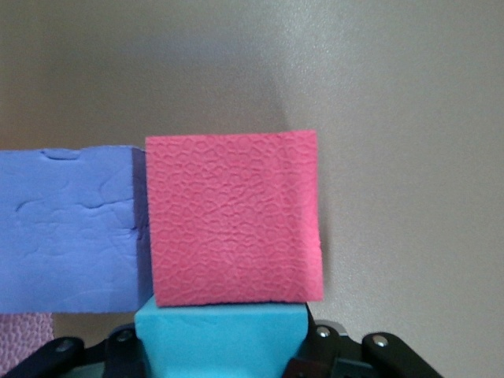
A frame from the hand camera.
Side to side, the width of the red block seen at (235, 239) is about 6.0cm.
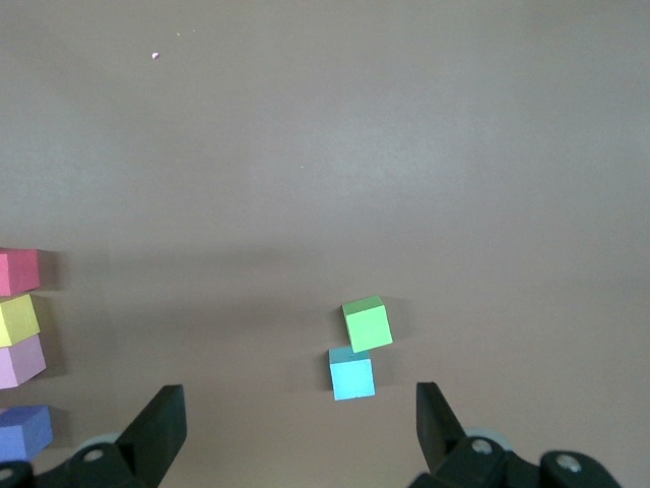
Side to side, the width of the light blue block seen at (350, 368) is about 6.2cm.
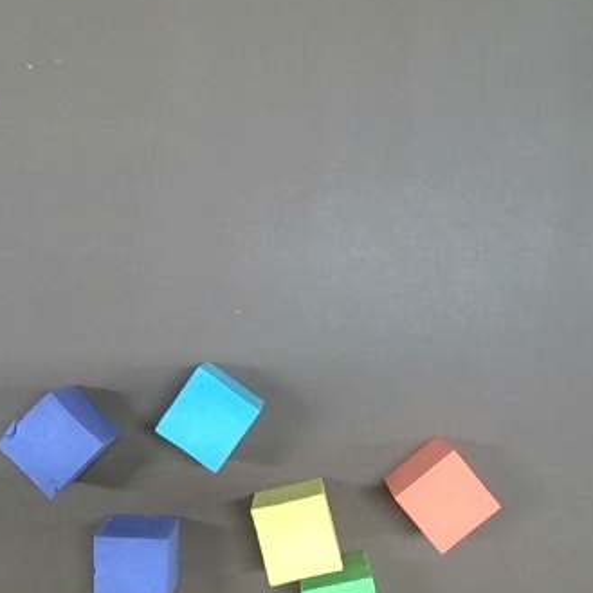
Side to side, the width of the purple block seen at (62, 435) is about 7.3cm.
